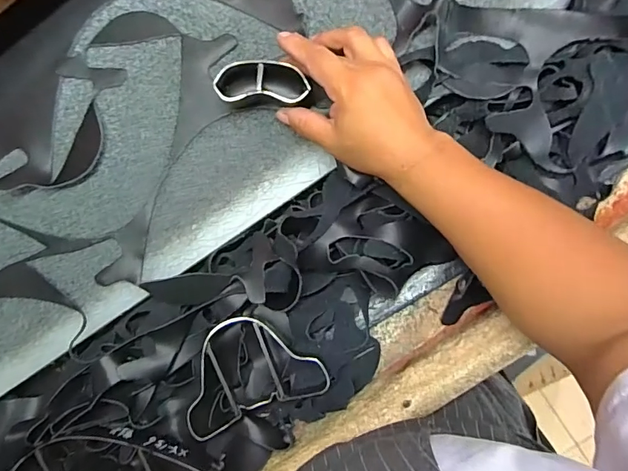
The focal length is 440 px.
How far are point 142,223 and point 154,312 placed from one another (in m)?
0.09

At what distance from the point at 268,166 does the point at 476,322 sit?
0.24 m

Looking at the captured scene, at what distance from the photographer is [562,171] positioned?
406mm

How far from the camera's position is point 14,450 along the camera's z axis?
1.296 ft

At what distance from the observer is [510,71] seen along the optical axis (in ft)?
1.29

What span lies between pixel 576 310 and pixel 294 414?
25.2cm

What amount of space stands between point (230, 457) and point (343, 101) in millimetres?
345

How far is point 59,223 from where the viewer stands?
1.308ft

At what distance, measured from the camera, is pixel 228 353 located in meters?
0.42

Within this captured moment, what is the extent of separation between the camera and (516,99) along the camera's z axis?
0.40m

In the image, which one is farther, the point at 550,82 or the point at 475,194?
the point at 550,82

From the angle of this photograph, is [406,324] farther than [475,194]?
Yes

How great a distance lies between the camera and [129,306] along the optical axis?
0.41 m

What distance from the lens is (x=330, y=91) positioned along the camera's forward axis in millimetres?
337

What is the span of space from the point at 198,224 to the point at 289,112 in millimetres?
131

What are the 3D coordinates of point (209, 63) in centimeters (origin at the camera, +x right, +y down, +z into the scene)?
(-9.5, -15.5, 39.2)

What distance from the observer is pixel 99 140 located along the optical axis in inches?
15.49

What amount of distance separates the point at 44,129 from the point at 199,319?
23.1cm

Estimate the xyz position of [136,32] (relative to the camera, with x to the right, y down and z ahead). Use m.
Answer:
(-0.162, -0.185, 0.389)

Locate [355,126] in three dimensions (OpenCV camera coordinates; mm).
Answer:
(31, -83, 337)

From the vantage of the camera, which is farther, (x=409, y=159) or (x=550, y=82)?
(x=550, y=82)
